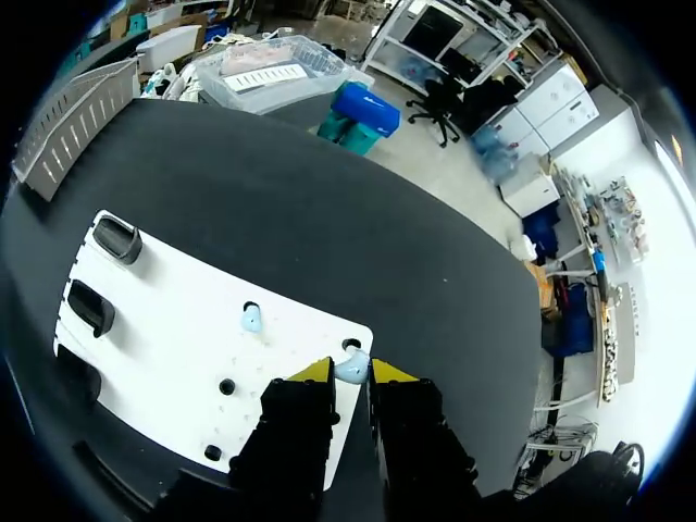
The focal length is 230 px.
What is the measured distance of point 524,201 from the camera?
187.5 centimetres

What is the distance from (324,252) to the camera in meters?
0.203

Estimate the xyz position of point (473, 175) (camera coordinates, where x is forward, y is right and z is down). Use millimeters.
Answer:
(1921, 1208, -977)

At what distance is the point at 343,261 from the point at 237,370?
128 millimetres

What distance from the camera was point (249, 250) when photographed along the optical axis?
0.176 m

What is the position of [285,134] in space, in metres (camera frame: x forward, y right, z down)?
(0.228, -0.080, -0.165)

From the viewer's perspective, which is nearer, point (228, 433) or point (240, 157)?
point (228, 433)

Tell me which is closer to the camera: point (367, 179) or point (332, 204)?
point (332, 204)

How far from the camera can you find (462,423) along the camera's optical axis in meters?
0.205

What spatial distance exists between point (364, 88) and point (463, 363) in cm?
130.8

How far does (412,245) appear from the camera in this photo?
247mm

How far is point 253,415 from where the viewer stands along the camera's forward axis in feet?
0.436

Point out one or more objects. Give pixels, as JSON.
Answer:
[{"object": "small light-blue earbud", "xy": [350, 367]}]

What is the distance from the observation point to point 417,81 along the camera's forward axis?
75.99 inches

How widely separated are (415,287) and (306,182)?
15.7 cm

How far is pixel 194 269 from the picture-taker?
0.479 feet

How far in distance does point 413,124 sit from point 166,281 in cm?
229.5

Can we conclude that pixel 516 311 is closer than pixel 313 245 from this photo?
No
